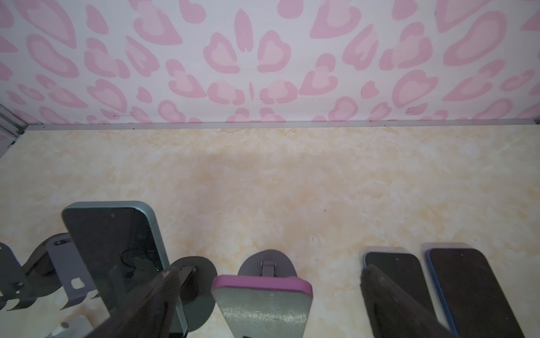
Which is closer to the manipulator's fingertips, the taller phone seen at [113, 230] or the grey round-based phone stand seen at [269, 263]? The taller phone.
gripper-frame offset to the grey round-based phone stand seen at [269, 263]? 0.3 cm right, 13.1 cm down, 11.2 cm forward.
